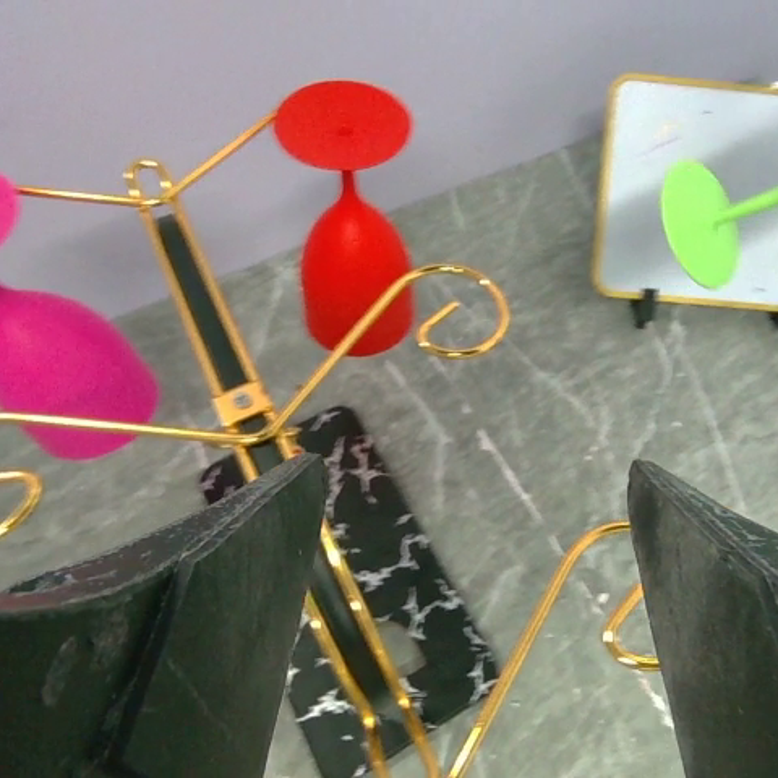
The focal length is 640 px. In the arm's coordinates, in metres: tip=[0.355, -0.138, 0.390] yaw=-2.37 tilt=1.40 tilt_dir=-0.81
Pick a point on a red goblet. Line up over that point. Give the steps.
Red goblet: at (337, 125)
Going straight down, the gripper lands at: (453, 667)
Error right in the image ≈ -0.076 m
Error up in the image ≈ 0.240 m
Image right, in the arm's axes = (cos(yaw), sin(yaw)) = (cos(-2.37), sin(-2.37)) = (-0.717, -0.697)
Image up, in the arm's axes = (-sin(yaw), cos(yaw)) = (0.697, -0.717)
Move = error right * image right + error up * image up = -0.076 * (-0.717, -0.697) + 0.240 * (0.697, -0.717) = (0.222, -0.119) m
New position = tip + move = (0.355, -0.138) + (0.222, -0.119) = (0.577, -0.257) m
Distance to move = sqrt(0.222^2 + (-0.119)^2) = 0.252 m
Lined up to begin with (within 0.02 m)? 0.252 >= 0.02, so no
